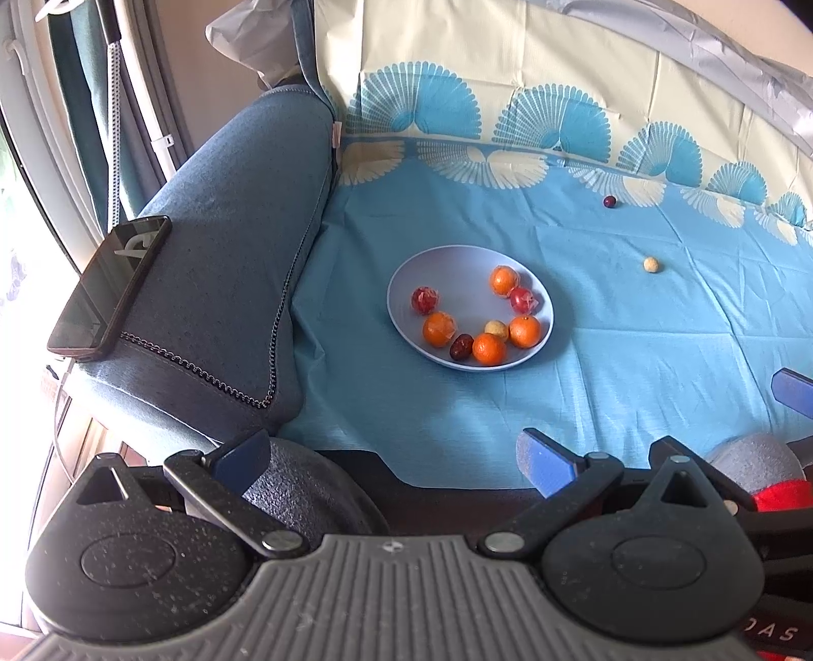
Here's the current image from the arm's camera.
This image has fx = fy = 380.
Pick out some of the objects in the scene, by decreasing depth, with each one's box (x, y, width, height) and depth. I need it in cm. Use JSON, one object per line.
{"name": "light purple plate", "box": [387, 245, 166, 127], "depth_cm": 48.2}
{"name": "orange fruit", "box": [489, 265, 31, 32], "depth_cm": 44.6}
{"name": "red wrapped candy", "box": [509, 287, 30, 28], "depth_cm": 43.2}
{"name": "red wrapped candy", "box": [411, 287, 28, 29], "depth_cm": 43.1}
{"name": "orange fruit", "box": [422, 311, 34, 37], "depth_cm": 39.9}
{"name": "orange fruit", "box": [509, 315, 34, 34], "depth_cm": 39.9}
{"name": "dark red berry", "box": [450, 334, 24, 28], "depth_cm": 39.7}
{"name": "orange fruit", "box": [472, 333, 35, 34], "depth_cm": 38.1}
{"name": "blue sofa armrest", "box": [70, 85, 263, 378], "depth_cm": 26.4}
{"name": "black smartphone", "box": [47, 216, 124, 145], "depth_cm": 22.3}

